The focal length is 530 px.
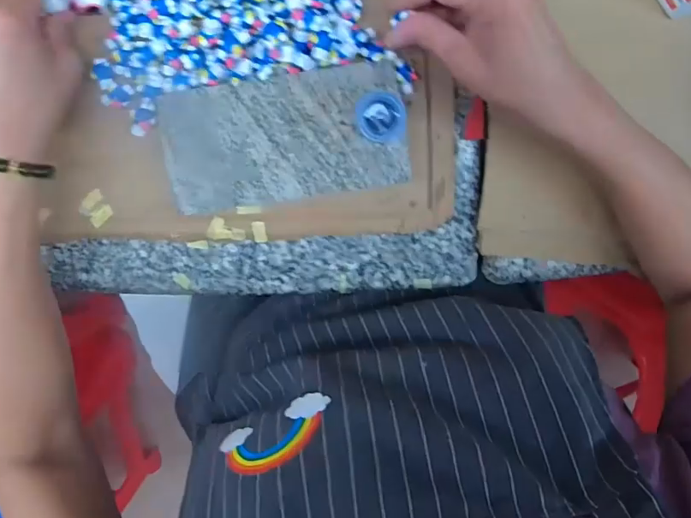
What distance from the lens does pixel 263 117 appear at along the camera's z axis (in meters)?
0.30

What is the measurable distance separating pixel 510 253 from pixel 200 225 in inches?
8.57

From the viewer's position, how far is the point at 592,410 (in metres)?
0.24

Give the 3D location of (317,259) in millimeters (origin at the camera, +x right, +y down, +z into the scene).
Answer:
(-19, 0, 357)

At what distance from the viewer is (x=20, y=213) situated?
242mm

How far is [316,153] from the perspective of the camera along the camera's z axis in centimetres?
31.0

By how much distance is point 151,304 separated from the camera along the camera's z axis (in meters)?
0.50

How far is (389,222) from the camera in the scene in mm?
348

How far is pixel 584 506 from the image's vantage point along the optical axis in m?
0.20

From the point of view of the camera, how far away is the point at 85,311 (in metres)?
0.96

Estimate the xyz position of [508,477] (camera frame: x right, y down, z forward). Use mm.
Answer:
(79, 99, 219)

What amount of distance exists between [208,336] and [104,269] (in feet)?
0.47

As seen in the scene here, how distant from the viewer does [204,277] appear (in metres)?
0.35

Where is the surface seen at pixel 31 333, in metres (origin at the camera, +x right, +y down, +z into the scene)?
(-0.171, 0.048, 0.257)

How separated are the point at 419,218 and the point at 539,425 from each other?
162mm
